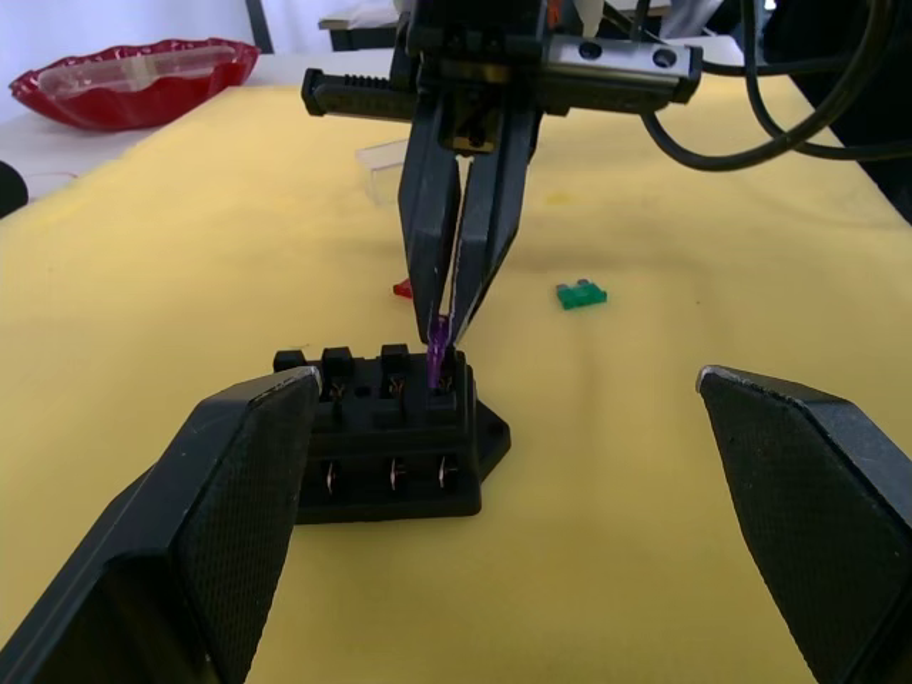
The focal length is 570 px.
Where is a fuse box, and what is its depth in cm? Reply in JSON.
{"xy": [392, 441], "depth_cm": 15.4}
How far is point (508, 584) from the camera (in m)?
0.139
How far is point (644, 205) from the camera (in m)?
0.294
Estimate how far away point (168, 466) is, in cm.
6.4
